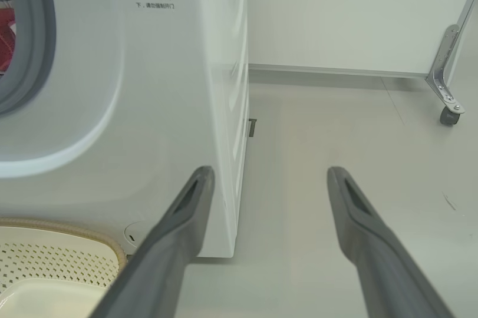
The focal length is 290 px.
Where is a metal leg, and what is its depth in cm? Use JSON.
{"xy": [436, 79], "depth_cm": 86.3}
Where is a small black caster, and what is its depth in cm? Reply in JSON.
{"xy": [449, 117], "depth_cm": 78.1}
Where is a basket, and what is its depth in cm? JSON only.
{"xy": [1, 300], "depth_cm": 41.9}
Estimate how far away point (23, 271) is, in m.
0.433
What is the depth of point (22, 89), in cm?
27.1
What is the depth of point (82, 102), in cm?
28.2
